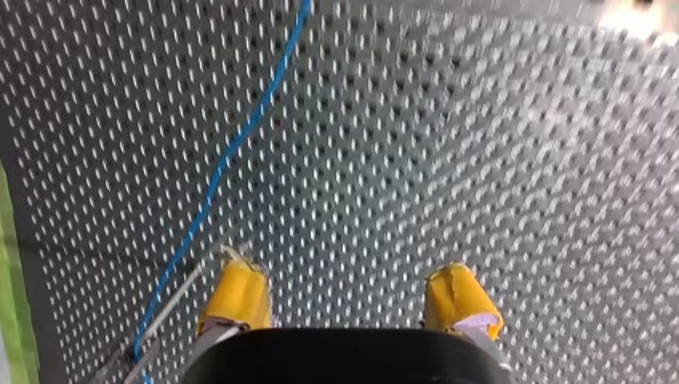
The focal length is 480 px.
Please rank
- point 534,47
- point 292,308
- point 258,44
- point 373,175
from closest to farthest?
point 534,47, point 258,44, point 373,175, point 292,308

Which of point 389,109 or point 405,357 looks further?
point 389,109

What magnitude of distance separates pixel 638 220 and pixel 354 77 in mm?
258

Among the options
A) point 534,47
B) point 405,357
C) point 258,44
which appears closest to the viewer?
point 405,357

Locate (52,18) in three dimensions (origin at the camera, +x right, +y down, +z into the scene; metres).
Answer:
(-0.240, -0.155, 0.400)

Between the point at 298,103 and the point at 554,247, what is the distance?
0.823ft

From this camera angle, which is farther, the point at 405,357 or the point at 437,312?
the point at 437,312

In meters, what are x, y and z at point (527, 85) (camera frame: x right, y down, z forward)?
(0.140, -0.090, 0.363)

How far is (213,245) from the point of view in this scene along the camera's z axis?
47.2cm

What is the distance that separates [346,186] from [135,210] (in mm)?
212

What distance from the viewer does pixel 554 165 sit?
38.7cm

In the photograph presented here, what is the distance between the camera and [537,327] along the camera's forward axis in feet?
1.485

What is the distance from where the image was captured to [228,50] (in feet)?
1.273

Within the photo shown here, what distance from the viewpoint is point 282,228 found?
1.478 ft

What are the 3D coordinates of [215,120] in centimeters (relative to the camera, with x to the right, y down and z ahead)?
(-10.9, -7.3, 41.6)

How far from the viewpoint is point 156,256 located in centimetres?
48.9

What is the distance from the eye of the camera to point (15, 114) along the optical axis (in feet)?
1.458

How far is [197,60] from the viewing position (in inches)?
15.57

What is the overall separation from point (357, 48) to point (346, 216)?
0.146 m

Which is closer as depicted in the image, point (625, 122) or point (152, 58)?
point (625, 122)

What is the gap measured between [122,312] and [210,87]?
0.281m

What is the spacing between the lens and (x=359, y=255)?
450 mm
